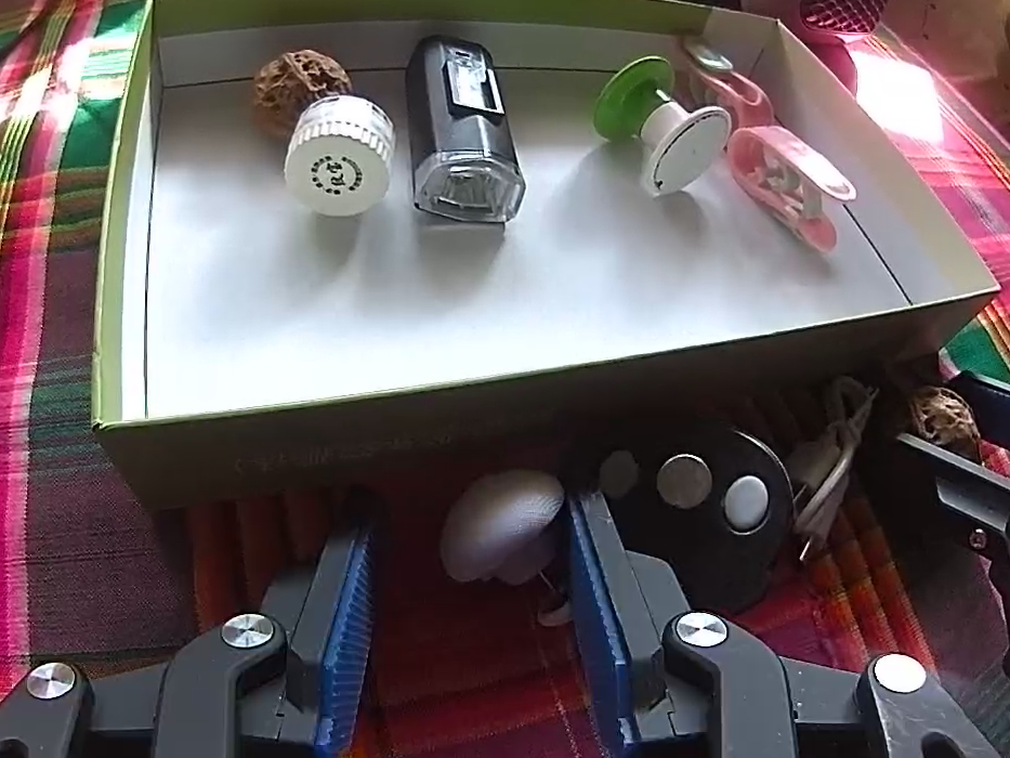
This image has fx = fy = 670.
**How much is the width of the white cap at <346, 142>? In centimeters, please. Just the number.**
2.6

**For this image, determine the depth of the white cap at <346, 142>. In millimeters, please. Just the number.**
153

